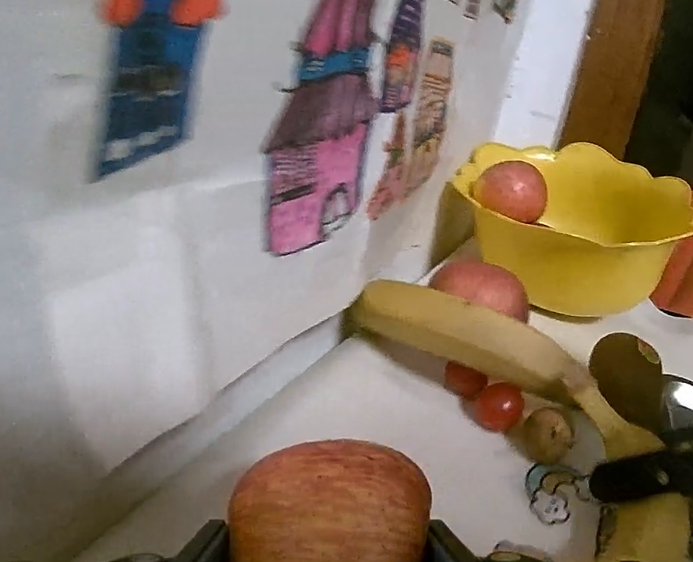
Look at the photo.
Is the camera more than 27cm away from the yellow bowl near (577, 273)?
yes
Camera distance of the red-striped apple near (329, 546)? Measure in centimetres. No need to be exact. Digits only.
11
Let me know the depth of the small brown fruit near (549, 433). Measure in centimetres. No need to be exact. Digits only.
27
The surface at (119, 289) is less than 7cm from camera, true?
no
